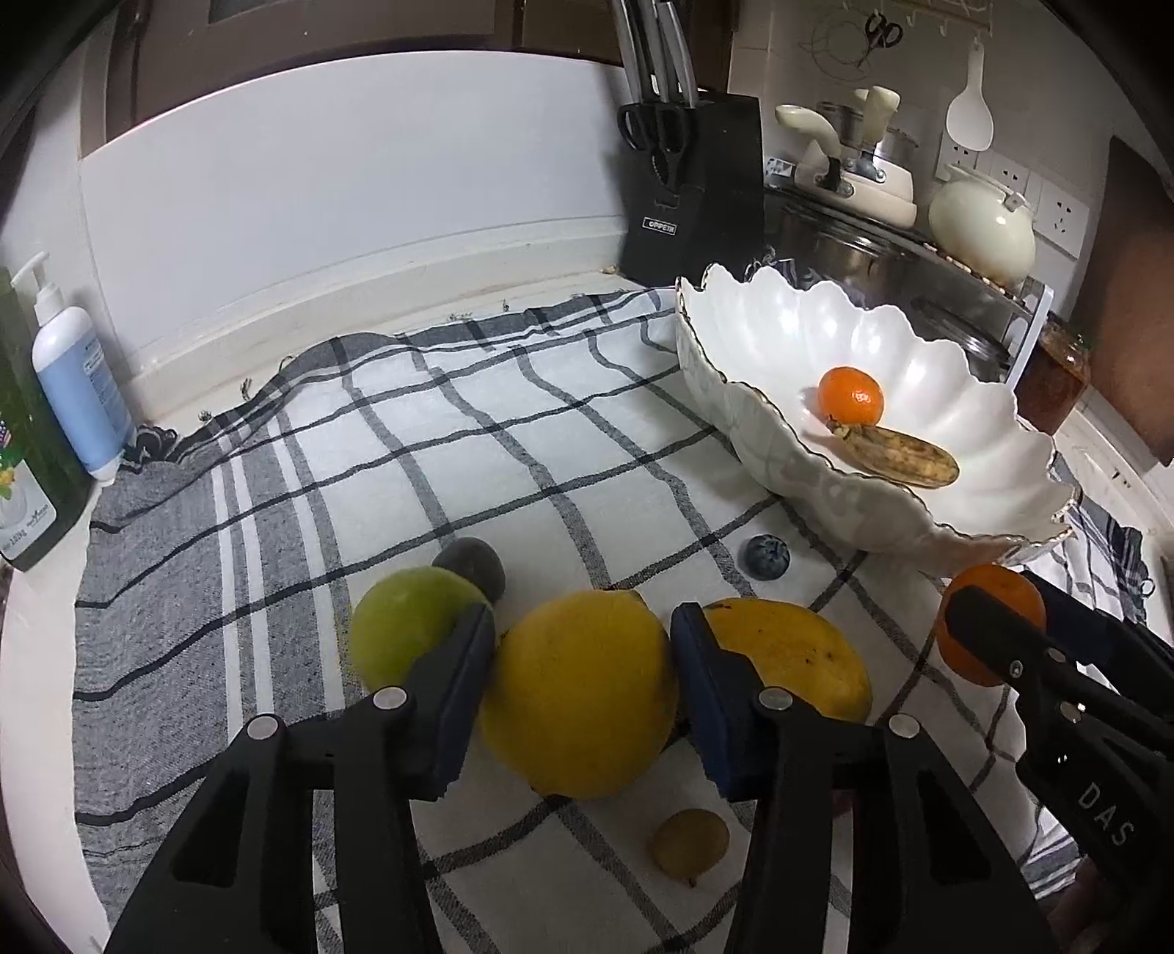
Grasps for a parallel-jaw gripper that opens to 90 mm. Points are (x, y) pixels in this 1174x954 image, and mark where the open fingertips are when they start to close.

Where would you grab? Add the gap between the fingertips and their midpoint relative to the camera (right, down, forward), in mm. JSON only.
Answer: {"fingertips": [[724, 539], [803, 586]], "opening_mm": 43, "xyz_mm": [81, 28, 188]}

